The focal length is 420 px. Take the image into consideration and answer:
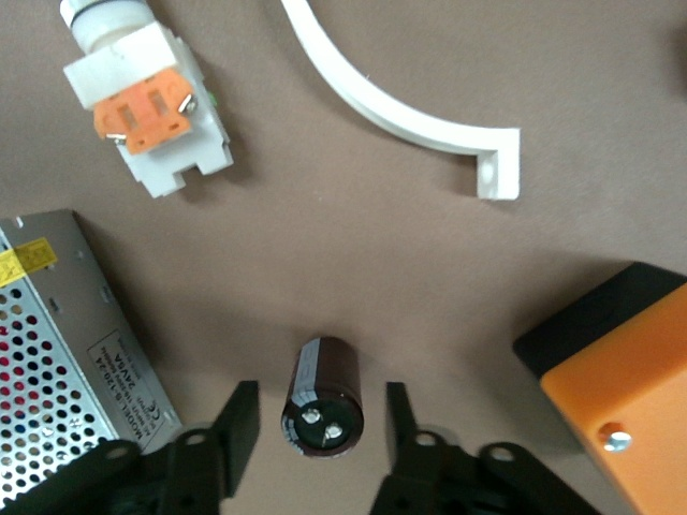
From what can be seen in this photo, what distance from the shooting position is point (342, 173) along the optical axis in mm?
172

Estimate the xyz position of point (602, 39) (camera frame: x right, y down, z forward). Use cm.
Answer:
(10.0, -8.7, 16.1)

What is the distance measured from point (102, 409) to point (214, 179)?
3.84 inches

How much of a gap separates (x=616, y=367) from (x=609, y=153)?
3.46 inches

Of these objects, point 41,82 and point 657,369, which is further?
point 41,82

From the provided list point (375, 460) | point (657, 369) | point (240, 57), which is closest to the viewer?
point (657, 369)

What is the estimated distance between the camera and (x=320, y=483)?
0.21 metres

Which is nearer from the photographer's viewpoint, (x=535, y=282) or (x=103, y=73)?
(x=103, y=73)

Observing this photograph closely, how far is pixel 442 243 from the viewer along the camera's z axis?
17.9cm

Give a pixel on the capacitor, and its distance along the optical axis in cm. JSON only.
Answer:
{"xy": [322, 397], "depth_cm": 14.3}

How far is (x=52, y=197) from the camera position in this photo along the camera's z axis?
0.567ft

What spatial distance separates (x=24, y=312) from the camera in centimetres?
14.4

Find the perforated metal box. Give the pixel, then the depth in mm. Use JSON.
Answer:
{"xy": [64, 365], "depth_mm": 149}

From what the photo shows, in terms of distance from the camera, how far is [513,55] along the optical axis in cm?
16.2

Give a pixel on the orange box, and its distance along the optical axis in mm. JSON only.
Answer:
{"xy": [617, 377], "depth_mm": 140}

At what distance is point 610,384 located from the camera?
14.0cm

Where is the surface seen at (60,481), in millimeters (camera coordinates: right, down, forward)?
(-67, 51, 96)

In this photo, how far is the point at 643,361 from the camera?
13.8cm

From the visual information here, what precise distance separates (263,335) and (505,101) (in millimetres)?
142

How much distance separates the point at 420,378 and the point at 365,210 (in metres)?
0.08
